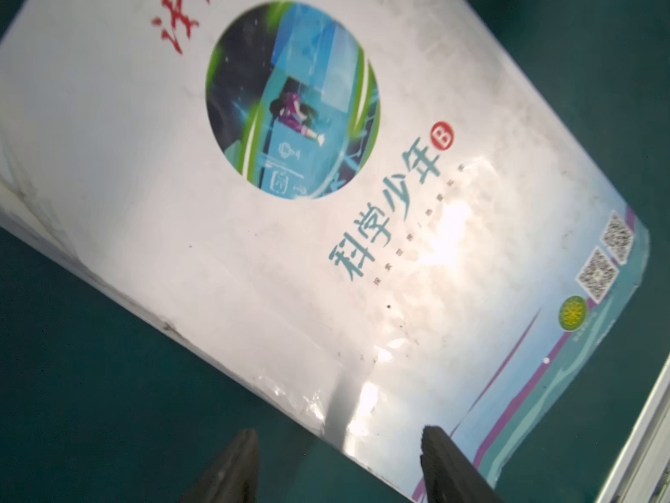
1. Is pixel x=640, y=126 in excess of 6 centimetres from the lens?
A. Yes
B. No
A.
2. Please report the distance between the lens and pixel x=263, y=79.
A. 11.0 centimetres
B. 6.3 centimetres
A.
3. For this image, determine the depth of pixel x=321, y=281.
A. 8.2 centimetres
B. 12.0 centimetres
B.
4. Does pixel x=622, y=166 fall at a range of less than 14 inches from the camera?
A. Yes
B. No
A.
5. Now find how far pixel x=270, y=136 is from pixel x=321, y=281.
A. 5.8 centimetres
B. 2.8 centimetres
A.
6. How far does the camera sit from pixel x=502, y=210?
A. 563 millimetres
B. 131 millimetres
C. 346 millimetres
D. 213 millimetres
B.
